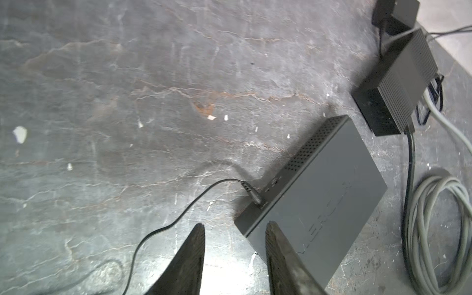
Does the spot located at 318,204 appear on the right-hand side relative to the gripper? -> Yes.
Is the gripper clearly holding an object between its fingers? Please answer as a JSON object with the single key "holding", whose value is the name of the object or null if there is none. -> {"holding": null}
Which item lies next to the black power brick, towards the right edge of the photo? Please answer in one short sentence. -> A coiled grey cable lies next to the black power brick.
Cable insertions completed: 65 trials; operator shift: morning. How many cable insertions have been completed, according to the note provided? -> 65 trials
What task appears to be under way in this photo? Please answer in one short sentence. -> The task appears to be plugging a cable into, or unplugging it from, a flat dark electronic device.
